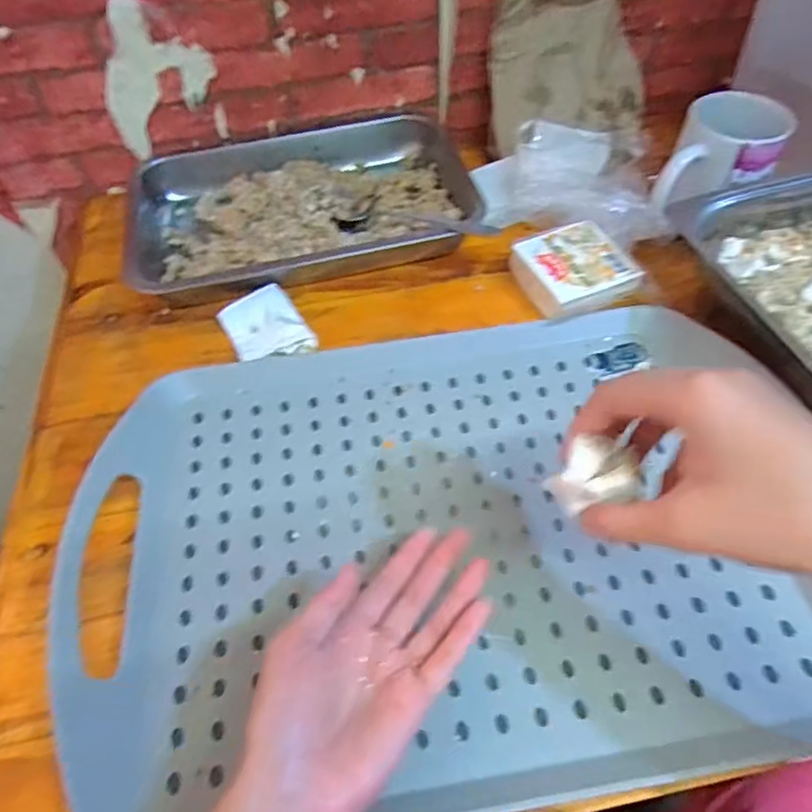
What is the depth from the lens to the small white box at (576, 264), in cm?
49.4
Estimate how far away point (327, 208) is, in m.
0.55
